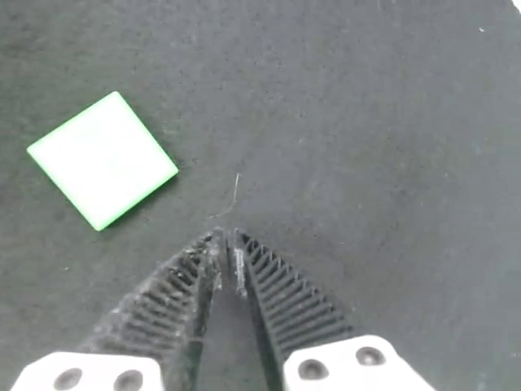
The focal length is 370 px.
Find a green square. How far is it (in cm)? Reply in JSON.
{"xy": [102, 159], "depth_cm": 13.5}
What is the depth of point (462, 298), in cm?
19.2
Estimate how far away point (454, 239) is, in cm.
18.8
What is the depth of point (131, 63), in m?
0.14
